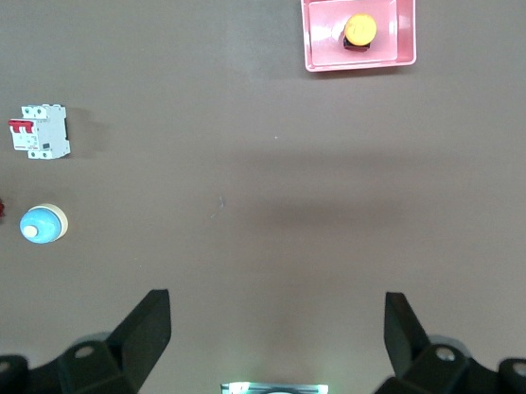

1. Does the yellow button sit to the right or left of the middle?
right
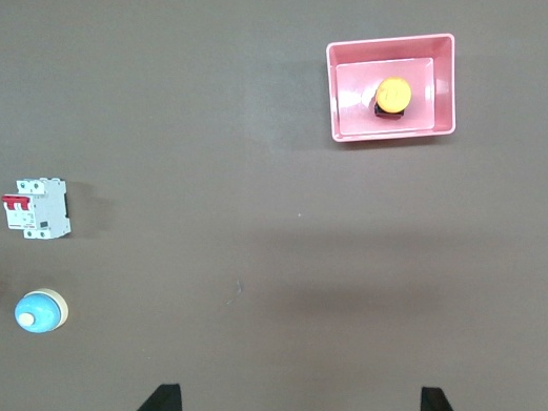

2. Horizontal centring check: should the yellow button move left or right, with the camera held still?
left
